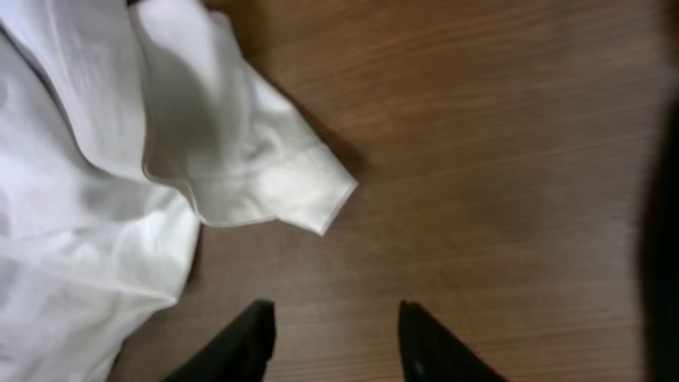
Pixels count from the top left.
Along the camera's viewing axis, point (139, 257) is 21 cm out.
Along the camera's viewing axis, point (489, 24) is 14 cm out.
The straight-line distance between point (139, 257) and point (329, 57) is 16 cm.
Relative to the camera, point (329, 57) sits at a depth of 15 cm.
